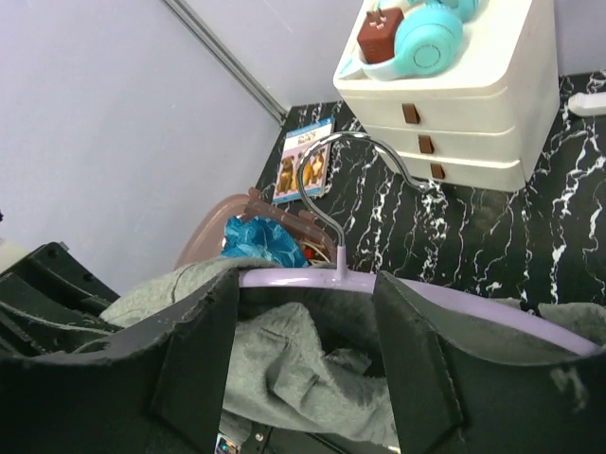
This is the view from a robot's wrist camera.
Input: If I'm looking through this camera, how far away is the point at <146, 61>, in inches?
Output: Approx. 32.1 in.
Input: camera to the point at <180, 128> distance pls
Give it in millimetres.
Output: Approx. 901 mm.
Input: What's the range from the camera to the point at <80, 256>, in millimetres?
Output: Approx. 775 mm.
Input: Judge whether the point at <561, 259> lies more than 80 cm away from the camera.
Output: Nope.
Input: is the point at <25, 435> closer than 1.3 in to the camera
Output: Nope.
